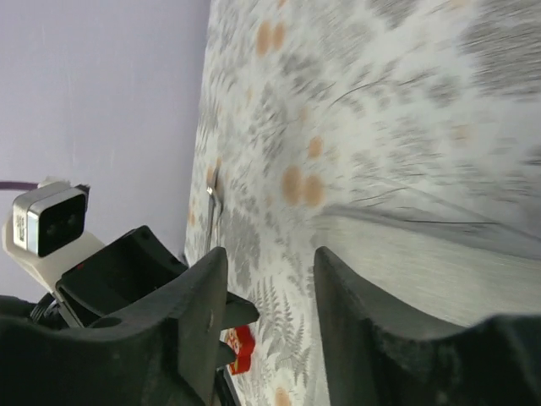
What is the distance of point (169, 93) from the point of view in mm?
684

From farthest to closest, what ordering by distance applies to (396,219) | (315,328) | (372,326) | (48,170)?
(48,170) → (315,328) → (396,219) → (372,326)

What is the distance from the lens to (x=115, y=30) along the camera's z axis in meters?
0.61

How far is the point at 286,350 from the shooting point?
1.247ft

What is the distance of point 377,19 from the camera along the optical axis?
0.25m

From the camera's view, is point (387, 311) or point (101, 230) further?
point (101, 230)

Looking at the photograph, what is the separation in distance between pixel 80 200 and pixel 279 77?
0.756ft

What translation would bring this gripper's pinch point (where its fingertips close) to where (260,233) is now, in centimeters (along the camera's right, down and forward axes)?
(-1.1, 1.7, 28.6)

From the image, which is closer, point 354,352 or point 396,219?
point 354,352

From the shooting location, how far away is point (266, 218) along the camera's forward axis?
421 mm

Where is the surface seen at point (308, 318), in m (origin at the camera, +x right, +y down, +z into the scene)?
(0.036, 0.108, 0.340)

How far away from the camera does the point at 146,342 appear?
55 mm

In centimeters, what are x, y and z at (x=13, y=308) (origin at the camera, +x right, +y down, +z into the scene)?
(-19.6, 8.0, 27.5)

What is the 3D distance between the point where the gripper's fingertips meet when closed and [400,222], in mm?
122

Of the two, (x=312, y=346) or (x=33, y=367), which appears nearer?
(x=33, y=367)

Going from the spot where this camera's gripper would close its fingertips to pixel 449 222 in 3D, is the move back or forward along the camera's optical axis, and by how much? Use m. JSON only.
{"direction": "forward", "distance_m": 0.055}

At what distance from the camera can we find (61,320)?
0.930 feet

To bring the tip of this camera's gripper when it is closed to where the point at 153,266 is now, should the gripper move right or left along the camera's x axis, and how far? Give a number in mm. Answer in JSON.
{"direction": "left", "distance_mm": 92}

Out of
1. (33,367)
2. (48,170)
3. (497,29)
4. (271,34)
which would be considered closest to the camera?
(33,367)

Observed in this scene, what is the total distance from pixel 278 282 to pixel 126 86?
47.1cm

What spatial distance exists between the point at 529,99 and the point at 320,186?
0.571 ft

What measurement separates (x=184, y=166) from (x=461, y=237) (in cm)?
63.7

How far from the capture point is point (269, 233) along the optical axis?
1.363 ft

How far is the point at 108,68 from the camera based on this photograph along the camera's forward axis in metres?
0.63

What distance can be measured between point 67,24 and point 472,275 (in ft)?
2.17

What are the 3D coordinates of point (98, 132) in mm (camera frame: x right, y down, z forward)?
(-314, -129, 668)

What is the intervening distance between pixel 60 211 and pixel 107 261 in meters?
0.05
